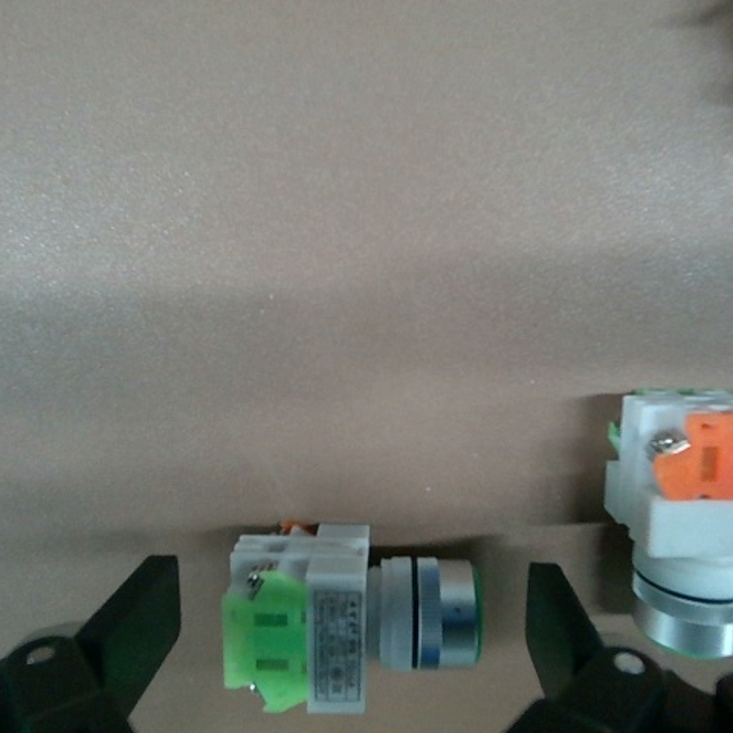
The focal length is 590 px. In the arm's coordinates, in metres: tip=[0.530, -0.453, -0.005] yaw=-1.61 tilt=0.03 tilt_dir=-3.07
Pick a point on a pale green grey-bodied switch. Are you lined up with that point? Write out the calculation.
Pale green grey-bodied switch: pixel (341, 619)
Spot straight below the gripper: (354, 596)
Offset right in the image ~ -0.001 m
Offset up in the image ~ 0.009 m, ignoring height (the point only appears below the landing spot because of the viewpoint)
Image right, in the arm's axes = (cos(yaw), sin(yaw)) = (cos(-1.61), sin(-1.61)) = (-0.039, -0.999)
Image up, in the arm's axes = (-sin(yaw), cos(yaw)) = (0.999, -0.039)
Move = offset right * image right + offset up * image up = -0.001 * (-0.039, -0.999) + 0.009 * (0.999, -0.039) = (0.009, 0.001) m
New position = tip + move = (0.530, -0.453) + (0.009, 0.001) = (0.539, -0.452) m
Distance to move = sqrt(0.009**2 + 0.001**2) = 0.009 m
Lined up (within 0.02 m)? 0.009 < 0.02, so yes
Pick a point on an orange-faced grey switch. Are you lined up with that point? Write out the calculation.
Orange-faced grey switch: pixel (715, 512)
Spot straight below the gripper: (354, 596)
Offset right in the image ~ 0.084 m
Offset up in the image ~ 0.033 m
Image right, in the arm's axes = (cos(yaw), sin(yaw)) = (cos(-1.61), sin(-1.61)) = (-0.039, -0.999)
Image up, in the arm's axes = (-sin(yaw), cos(yaw)) = (0.999, -0.039)
Move = offset right * image right + offset up * image up = 0.084 * (-0.039, -0.999) + 0.033 * (0.999, -0.039) = (0.030, -0.085) m
New position = tip + move = (0.530, -0.453) + (0.030, -0.085) = (0.560, -0.538) m
Distance to move = sqrt(0.030**2 + (-0.085)**2) = 0.090 m
Lined up (within 0.02 m)? 0.090 >= 0.02, so no
